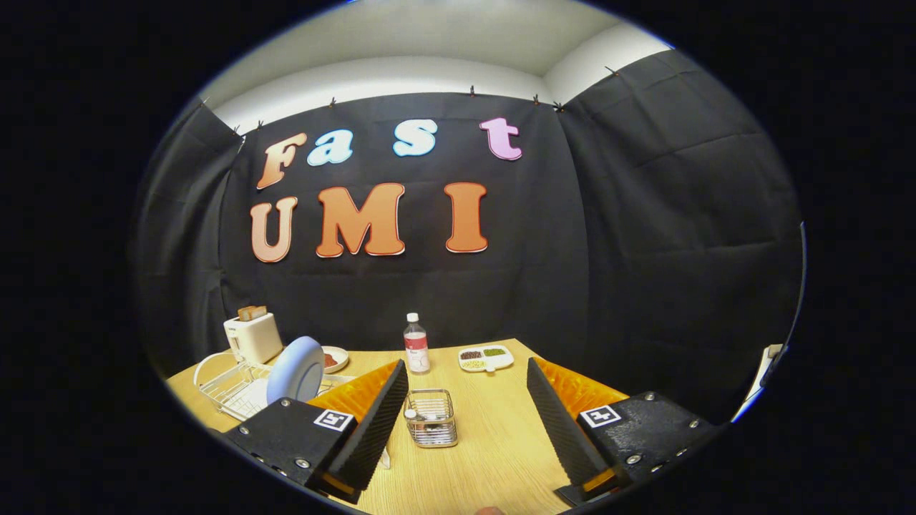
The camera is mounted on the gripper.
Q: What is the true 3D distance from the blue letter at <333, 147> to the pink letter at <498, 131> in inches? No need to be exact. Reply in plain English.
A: Approximately 28 inches.
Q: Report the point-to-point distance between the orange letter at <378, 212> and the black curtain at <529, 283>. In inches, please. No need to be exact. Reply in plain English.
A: That's roughly 25 inches.
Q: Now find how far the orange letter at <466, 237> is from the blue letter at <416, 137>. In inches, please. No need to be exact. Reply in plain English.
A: Approximately 21 inches.
